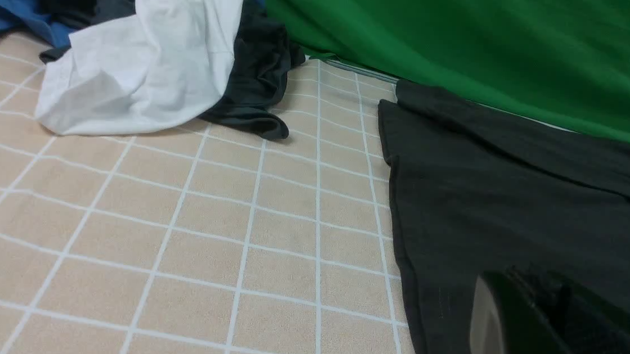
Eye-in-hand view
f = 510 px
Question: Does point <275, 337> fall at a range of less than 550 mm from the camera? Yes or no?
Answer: yes

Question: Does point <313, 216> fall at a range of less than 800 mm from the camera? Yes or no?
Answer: yes

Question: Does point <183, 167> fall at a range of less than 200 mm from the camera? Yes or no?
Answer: no

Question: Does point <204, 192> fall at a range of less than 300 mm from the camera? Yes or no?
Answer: no

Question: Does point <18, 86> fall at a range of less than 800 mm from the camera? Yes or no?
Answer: yes

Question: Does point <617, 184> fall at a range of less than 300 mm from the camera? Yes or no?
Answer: no

